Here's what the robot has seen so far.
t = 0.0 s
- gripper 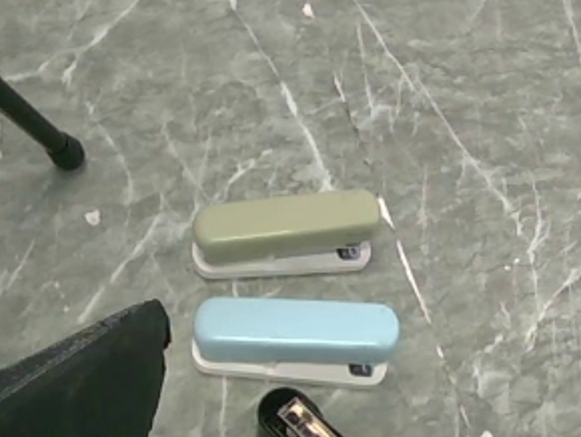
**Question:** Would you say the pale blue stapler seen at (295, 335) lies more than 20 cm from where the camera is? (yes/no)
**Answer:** yes

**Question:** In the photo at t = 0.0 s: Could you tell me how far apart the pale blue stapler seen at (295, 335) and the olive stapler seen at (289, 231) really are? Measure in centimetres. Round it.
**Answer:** 7

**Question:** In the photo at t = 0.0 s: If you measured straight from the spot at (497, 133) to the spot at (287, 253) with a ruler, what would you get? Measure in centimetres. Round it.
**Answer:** 22

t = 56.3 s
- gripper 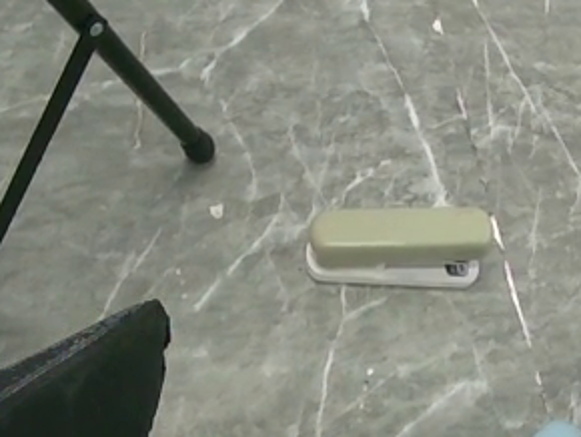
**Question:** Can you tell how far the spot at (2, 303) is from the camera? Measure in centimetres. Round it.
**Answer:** 44

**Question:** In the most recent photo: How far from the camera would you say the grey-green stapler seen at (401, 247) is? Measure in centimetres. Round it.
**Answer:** 44

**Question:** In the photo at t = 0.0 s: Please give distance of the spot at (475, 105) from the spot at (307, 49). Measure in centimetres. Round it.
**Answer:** 13

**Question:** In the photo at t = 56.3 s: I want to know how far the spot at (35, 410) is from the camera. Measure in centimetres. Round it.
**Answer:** 11

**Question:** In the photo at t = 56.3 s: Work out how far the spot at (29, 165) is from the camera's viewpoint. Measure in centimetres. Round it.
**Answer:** 38

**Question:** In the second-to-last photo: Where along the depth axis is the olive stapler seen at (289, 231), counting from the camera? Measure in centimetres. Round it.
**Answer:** 44

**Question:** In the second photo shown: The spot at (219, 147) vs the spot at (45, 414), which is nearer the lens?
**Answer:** spot at (45, 414)

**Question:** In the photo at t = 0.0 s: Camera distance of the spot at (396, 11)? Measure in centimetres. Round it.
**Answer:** 64

